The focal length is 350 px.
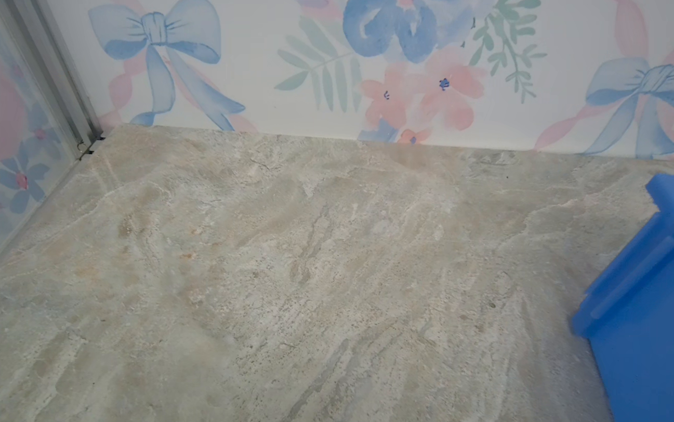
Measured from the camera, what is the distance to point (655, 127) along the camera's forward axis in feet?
1.52

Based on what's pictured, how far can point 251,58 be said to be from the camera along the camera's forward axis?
41.8cm

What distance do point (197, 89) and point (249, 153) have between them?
4.10 inches

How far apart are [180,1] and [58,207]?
9.12 inches

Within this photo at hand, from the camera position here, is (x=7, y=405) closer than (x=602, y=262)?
Yes

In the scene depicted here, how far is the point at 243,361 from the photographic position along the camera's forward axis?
0.23 metres

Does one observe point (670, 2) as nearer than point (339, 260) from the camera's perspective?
No

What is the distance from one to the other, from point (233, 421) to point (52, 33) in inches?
16.83

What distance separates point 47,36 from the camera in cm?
38.5

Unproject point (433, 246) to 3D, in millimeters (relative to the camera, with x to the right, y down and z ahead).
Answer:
(89, 33, 324)

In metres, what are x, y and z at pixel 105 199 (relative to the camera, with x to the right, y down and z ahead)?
(-0.230, -0.009, 0.343)

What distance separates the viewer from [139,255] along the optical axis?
0.968ft

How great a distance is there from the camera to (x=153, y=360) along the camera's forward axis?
229 millimetres

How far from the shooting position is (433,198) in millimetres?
373

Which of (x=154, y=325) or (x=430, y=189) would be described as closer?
(x=154, y=325)

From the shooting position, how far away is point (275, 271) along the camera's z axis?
0.29m

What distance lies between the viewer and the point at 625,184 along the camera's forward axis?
0.41 m

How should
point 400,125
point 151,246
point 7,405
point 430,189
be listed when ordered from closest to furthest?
point 7,405 → point 151,246 → point 430,189 → point 400,125

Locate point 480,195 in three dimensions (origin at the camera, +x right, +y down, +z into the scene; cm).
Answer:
(15.2, -1.3, 38.0)

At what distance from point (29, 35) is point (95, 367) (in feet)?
1.13

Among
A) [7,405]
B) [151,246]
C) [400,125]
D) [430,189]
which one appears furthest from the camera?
[400,125]

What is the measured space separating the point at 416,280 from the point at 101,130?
433 millimetres

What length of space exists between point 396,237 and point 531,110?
0.841ft
